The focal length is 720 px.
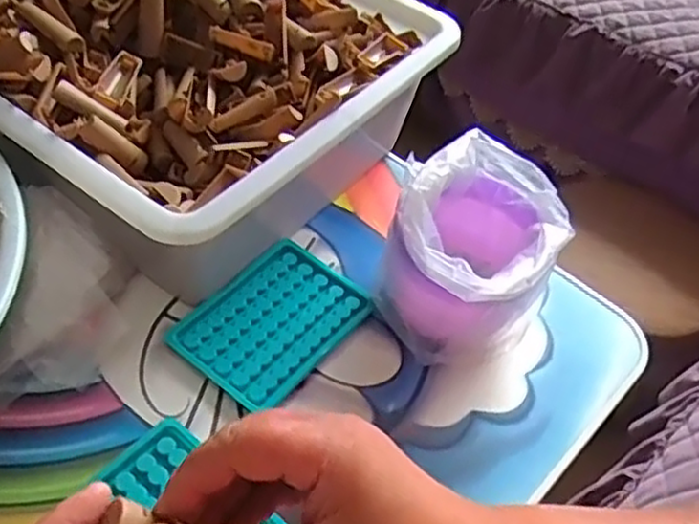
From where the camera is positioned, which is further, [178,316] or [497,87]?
[497,87]

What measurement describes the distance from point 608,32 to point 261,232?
65.5 cm

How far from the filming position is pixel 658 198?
1025 mm

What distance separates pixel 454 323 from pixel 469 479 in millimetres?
102

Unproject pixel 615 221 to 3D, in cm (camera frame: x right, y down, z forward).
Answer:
(36.6, -5.6, 98.7)

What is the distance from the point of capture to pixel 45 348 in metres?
0.47

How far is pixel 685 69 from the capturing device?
0.93m

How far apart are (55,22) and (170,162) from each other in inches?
4.88

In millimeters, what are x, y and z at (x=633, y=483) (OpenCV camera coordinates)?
(249, 194, 628)

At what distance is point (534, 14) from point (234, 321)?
717mm

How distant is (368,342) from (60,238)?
0.23 m

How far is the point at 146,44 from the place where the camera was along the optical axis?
21.09 inches

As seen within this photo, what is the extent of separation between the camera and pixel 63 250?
0.48 m

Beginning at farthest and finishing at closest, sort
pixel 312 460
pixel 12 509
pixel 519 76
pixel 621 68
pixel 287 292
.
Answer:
pixel 519 76 → pixel 621 68 → pixel 287 292 → pixel 12 509 → pixel 312 460

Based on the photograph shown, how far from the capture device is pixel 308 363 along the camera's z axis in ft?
1.65

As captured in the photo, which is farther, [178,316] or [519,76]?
[519,76]

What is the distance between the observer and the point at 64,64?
1.587 feet

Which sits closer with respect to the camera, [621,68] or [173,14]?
[173,14]

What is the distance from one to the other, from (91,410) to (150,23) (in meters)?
0.28

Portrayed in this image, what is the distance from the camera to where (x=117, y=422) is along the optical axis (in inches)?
18.44

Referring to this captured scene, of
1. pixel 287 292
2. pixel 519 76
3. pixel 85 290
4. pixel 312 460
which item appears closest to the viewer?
pixel 312 460

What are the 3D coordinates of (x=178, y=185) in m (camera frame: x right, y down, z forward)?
(-0.111, -0.049, 0.463)

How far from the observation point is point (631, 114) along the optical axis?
3.385 feet
